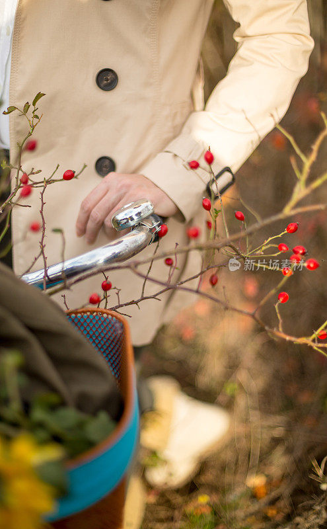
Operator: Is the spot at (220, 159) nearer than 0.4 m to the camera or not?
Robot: no
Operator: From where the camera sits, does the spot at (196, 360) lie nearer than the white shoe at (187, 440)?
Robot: no
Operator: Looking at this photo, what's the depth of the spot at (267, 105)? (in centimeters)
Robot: The spot at (267, 105) appears at a camera distance of 58.0 cm.
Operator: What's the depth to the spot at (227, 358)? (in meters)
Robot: The camera sees the spot at (227, 358) at a depth of 1.221 m.
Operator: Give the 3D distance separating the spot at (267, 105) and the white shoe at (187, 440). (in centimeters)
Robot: The estimated distance from the white shoe at (187, 440) to the spot at (267, 105) is 64.3 cm.
